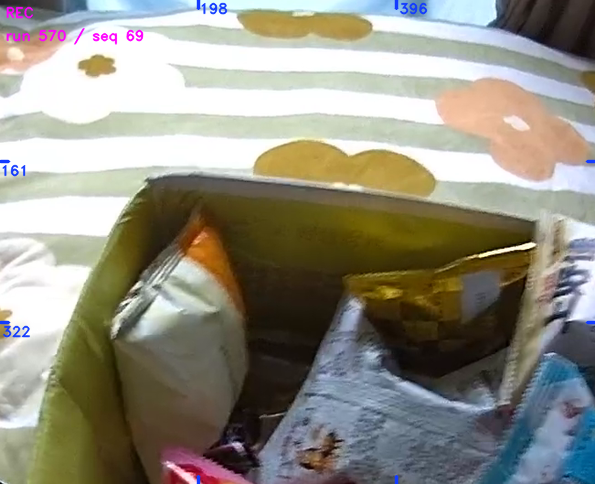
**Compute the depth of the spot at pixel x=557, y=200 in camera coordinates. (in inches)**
32.5 inches

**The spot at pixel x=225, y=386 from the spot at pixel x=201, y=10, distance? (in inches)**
40.2 inches

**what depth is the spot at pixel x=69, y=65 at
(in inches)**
35.8 inches

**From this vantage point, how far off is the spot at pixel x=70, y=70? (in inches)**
35.4 inches

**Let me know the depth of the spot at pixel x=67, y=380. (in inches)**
8.1 inches

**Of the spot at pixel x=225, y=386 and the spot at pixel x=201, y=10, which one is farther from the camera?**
The spot at pixel x=201, y=10

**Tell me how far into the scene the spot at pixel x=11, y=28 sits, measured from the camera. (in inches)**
42.5 inches

